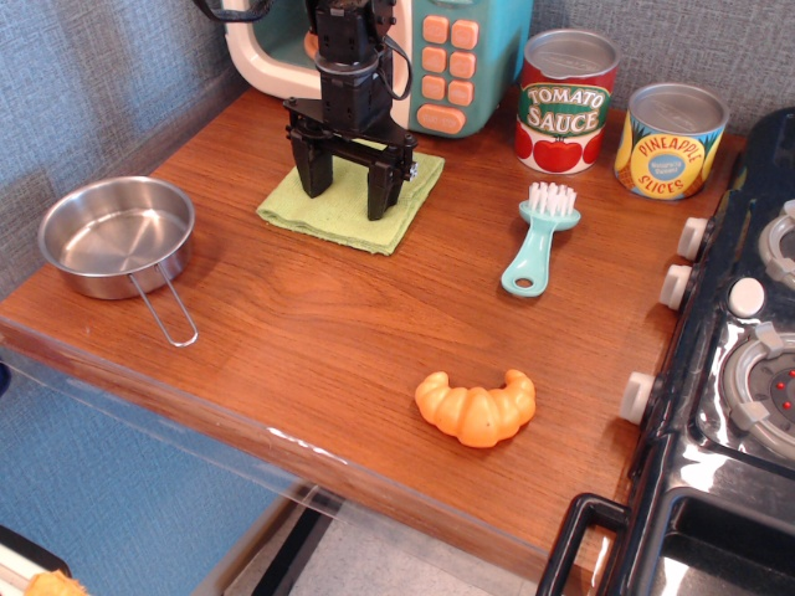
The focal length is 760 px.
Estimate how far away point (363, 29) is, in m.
0.44
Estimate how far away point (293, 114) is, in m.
0.52
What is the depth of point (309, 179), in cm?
53.4
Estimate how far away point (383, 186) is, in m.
0.50
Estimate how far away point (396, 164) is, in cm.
49.2
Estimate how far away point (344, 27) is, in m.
0.44
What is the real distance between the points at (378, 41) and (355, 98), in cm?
3.7
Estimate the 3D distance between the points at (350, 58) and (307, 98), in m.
0.07
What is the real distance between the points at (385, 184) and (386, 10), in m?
0.11
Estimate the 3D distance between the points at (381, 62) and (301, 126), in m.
0.07
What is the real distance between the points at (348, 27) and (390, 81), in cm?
6.3
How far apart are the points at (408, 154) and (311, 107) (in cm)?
7.7
